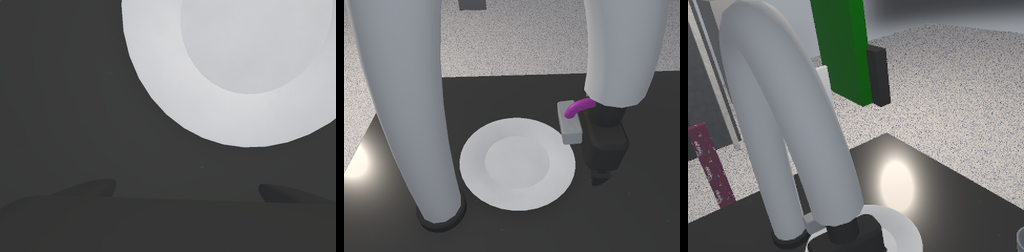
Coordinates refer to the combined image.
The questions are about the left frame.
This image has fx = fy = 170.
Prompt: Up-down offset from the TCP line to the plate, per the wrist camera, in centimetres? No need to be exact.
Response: up by 8

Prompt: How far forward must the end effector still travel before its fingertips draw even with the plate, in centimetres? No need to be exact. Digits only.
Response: 9

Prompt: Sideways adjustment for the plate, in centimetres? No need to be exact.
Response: right by 6

